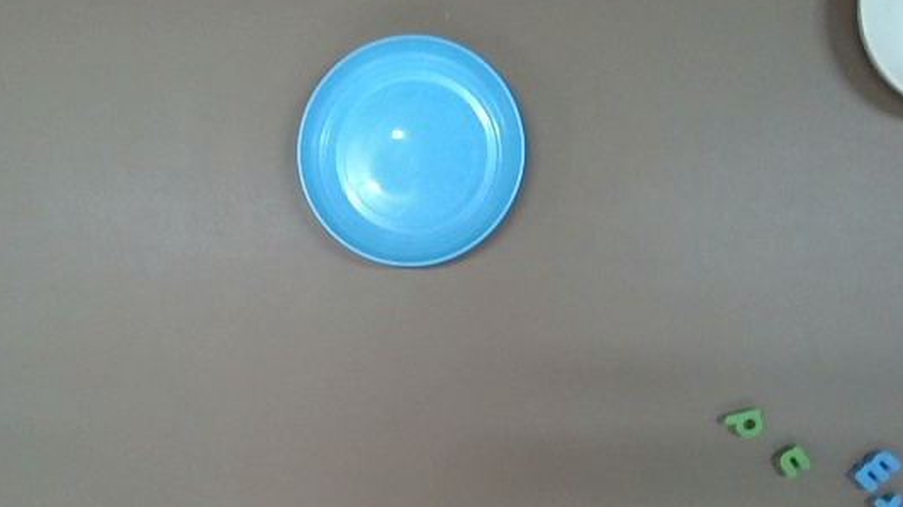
Prompt: Could you tell me whether the blue plate at x=411, y=148 would fit into a gap 300 millimetres wide?
Response: Yes.

